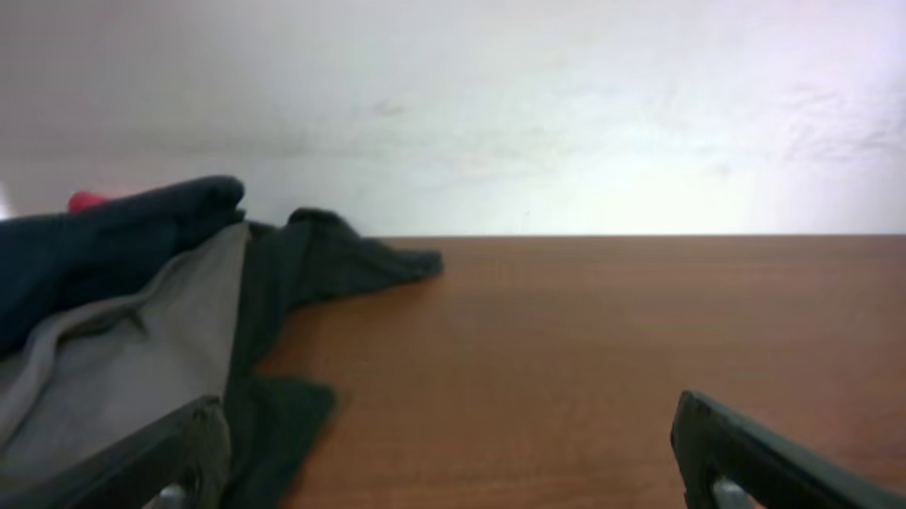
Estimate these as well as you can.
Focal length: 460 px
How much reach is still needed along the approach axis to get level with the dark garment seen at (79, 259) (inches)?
Looks like 7.0in.

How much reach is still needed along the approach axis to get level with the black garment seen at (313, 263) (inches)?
Looks like 13.2in.

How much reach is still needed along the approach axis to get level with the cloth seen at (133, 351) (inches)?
Looks like 5.6in.

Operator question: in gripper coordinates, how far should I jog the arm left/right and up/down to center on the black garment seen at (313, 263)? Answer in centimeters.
The gripper should go 14.1cm to the left and 13.6cm down.

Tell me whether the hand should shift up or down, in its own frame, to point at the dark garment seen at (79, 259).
In the gripper frame, pointing straight at the dark garment seen at (79, 259) requires the gripper to move down.

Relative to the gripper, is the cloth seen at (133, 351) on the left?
yep

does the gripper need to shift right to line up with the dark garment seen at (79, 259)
nope

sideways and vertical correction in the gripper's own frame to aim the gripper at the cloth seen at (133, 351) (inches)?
Aligning the claw with the cloth seen at (133, 351) in gripper coordinates takes 7.4in to the left and 3.8in down.

